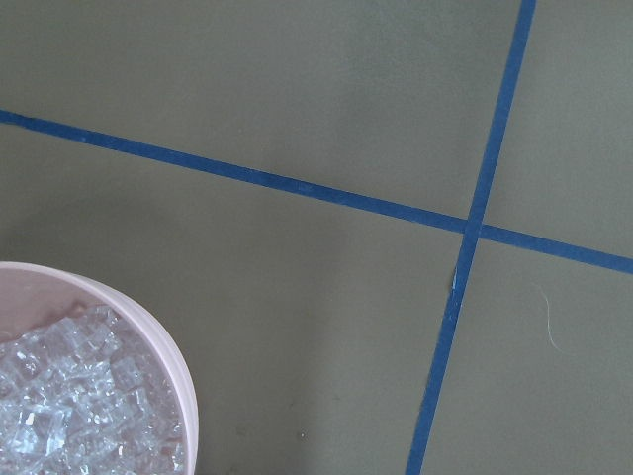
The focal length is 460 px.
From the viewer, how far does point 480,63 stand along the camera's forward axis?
1.057 ft

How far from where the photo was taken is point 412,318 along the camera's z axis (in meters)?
0.323

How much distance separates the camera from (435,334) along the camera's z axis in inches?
12.68

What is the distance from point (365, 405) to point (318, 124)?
0.203 metres

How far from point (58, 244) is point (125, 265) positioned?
0.053 m

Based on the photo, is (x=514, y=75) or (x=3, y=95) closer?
(x=514, y=75)

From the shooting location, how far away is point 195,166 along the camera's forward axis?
33.3 centimetres

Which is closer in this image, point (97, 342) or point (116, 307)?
point (116, 307)

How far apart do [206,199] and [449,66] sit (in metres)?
0.198

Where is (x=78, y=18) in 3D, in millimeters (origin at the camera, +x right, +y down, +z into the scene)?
(-178, -162, 339)

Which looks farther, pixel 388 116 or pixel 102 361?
pixel 388 116

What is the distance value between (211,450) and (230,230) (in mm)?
159

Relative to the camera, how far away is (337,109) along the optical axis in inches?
12.89

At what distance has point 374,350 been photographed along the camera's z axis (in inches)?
12.77

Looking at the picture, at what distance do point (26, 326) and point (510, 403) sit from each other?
341mm

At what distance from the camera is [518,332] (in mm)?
319

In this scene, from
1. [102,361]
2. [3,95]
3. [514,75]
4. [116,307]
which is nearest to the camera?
[116,307]

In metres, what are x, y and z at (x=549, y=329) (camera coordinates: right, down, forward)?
(0.161, 0.065, 0.318)

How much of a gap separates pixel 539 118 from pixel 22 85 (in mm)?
378

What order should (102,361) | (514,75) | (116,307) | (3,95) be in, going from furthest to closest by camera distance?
(3,95)
(514,75)
(102,361)
(116,307)

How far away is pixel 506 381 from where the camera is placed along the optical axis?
31.9cm

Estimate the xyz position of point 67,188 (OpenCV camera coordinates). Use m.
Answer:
(-0.185, -0.035, 0.337)

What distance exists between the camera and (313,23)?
1.079 ft
